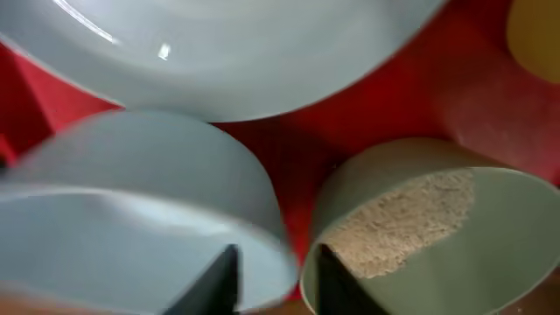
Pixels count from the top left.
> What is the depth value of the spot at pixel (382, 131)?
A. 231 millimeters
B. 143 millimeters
B.
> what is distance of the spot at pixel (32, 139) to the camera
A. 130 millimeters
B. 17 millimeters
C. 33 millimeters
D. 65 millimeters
A.
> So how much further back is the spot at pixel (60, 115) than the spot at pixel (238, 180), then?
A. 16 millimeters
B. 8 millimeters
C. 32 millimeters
C.
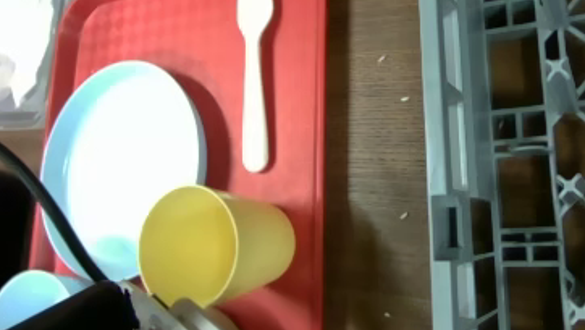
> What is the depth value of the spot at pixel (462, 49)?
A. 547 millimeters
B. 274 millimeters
B.
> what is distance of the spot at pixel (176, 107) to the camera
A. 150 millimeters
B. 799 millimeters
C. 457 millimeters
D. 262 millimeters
C.
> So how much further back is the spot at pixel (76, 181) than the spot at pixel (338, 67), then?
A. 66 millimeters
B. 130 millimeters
B.
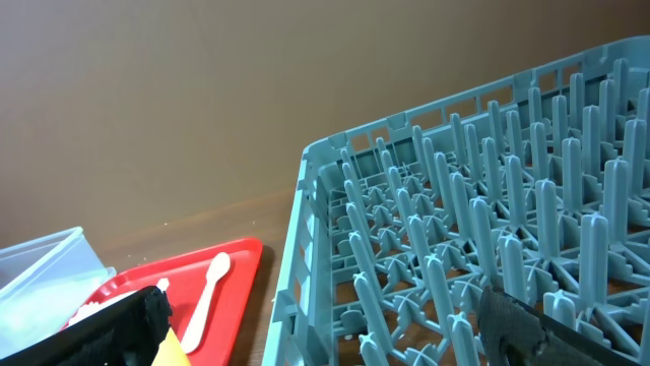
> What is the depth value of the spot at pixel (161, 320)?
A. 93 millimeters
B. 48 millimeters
A.
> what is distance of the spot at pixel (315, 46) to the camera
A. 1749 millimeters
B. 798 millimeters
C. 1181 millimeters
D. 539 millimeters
D.
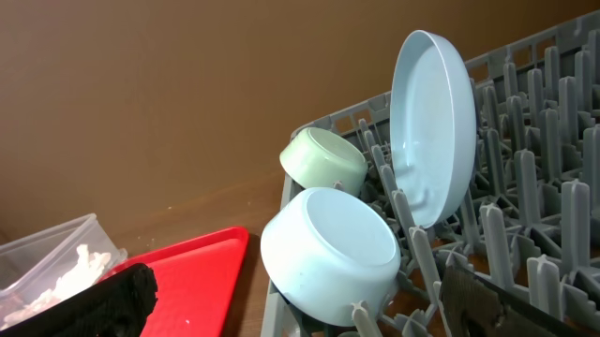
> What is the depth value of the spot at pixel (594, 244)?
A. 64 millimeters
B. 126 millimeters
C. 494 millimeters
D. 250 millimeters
D.
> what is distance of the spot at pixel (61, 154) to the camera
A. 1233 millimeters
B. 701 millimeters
B.
